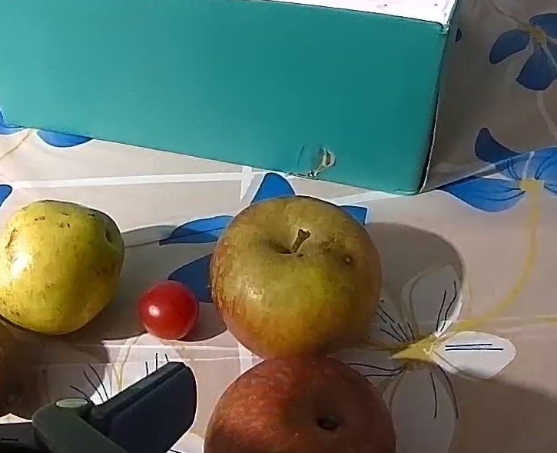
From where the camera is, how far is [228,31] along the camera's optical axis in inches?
9.93

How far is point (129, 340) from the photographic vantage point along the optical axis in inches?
10.35

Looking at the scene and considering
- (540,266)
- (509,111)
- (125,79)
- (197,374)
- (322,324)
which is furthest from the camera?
(509,111)

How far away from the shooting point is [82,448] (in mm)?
78

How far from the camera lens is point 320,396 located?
0.19 meters

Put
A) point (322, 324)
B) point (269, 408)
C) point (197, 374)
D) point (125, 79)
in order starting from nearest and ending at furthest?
point (269, 408) → point (322, 324) → point (197, 374) → point (125, 79)

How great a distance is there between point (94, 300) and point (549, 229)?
0.23 meters

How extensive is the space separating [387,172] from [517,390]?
131 millimetres

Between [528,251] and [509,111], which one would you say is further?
[509,111]

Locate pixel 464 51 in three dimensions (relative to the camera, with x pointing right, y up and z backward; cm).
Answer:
(13.1, 12.8, -38.4)

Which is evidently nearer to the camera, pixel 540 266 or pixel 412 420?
pixel 412 420

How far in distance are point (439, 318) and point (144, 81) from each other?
193mm

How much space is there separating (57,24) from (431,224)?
226 mm

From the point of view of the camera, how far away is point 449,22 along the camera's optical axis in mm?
227

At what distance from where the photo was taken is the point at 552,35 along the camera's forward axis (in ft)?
1.30

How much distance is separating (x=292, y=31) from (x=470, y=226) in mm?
137

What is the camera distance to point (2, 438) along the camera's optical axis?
0.270 feet

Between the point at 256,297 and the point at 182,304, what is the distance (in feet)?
0.17

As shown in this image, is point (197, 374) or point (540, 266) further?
point (540, 266)

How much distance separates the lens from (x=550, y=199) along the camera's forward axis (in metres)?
0.30

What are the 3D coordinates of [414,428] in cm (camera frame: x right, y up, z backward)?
(5.6, -8.6, -22.8)

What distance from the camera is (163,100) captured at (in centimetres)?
30.0

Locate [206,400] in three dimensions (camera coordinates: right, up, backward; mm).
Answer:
(-33, -75, -243)
